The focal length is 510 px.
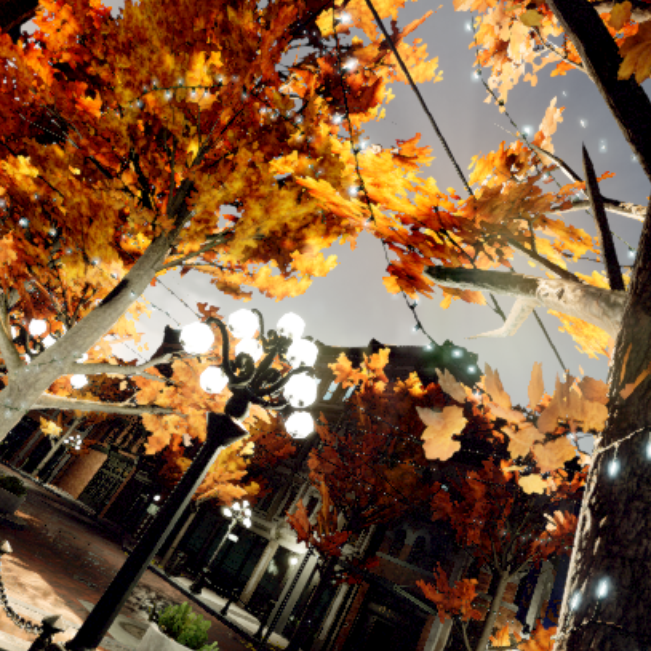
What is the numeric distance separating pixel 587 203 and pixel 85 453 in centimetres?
4370

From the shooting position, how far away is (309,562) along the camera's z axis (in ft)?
11.1

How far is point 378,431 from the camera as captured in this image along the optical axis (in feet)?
58.2

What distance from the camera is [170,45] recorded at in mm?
6021

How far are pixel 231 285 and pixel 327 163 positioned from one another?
6.84 feet

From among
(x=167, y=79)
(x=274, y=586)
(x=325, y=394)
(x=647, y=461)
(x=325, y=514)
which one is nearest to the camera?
(x=647, y=461)

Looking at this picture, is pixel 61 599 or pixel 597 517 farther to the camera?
pixel 61 599

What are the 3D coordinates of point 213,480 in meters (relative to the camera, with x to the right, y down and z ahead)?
(-4.71, 6.75, 22.58)

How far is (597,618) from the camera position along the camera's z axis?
84cm

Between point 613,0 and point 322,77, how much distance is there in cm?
603

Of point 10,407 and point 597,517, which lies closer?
point 597,517

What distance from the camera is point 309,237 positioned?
22.9 feet

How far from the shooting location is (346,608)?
64.0 feet

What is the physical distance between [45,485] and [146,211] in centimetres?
3668

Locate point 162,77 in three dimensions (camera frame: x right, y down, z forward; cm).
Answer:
(-180, -280, 618)

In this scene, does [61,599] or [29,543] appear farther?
[29,543]

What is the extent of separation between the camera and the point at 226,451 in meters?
22.2

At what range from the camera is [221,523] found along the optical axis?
90.0 feet

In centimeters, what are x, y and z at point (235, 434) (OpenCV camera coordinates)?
(-68, 86, 408)

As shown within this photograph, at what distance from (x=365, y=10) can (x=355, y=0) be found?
0.72 feet

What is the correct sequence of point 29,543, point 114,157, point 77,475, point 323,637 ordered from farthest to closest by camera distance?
point 77,475 → point 323,637 → point 29,543 → point 114,157

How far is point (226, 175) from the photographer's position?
589 centimetres

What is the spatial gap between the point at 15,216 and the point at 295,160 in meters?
7.76
